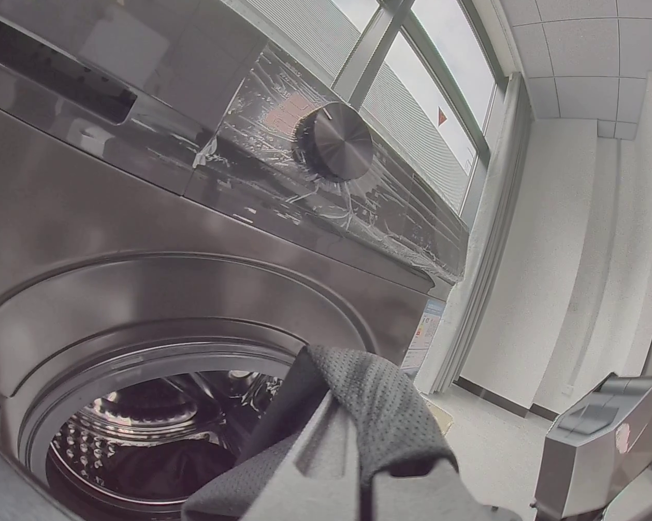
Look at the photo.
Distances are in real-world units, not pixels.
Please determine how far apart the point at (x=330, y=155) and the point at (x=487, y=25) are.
It comes to 258.8 centimeters.
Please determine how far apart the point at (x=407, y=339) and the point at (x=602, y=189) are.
It comes to 278.2 centimeters.
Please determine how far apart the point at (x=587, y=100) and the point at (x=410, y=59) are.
It comes to 205.1 centimeters.
